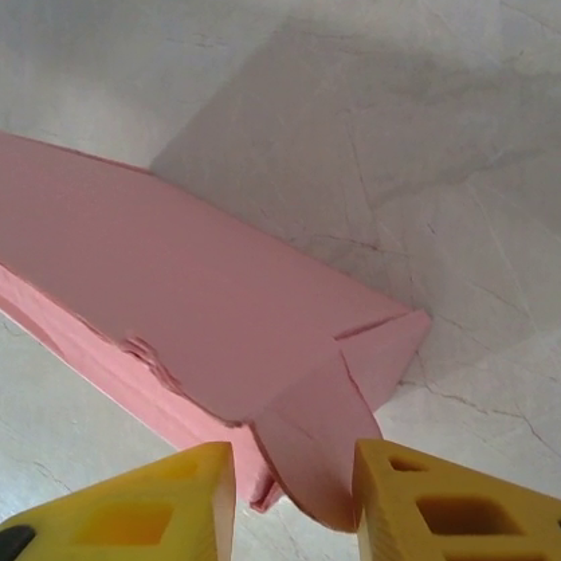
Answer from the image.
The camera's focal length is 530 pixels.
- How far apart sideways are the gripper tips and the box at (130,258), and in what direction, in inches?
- 1.5 inches to the left.
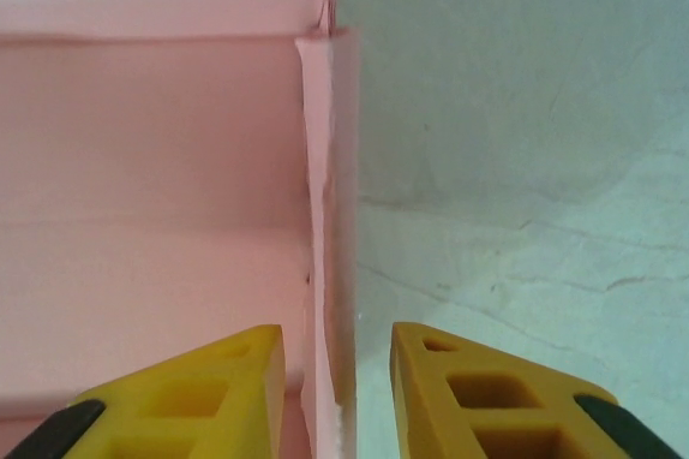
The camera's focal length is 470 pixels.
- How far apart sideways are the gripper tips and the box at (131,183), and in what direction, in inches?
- 1.9 inches to the left.
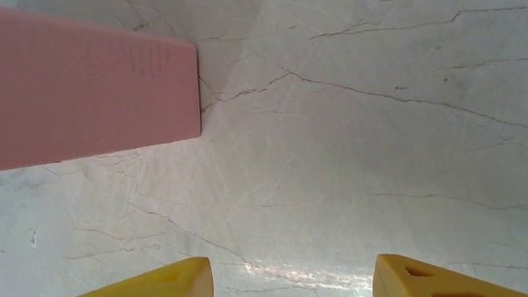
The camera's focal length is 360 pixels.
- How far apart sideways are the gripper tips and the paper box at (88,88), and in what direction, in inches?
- 2.5 inches to the left.
